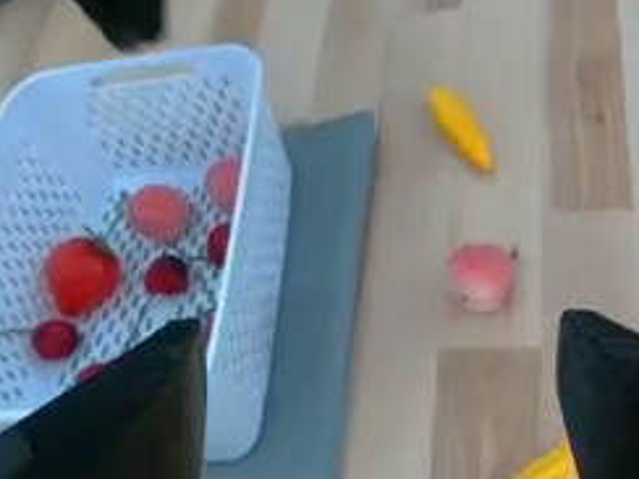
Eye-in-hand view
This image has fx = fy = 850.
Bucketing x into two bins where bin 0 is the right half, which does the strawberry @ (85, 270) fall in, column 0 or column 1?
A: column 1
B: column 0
A
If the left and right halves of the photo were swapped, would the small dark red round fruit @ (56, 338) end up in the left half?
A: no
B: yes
A
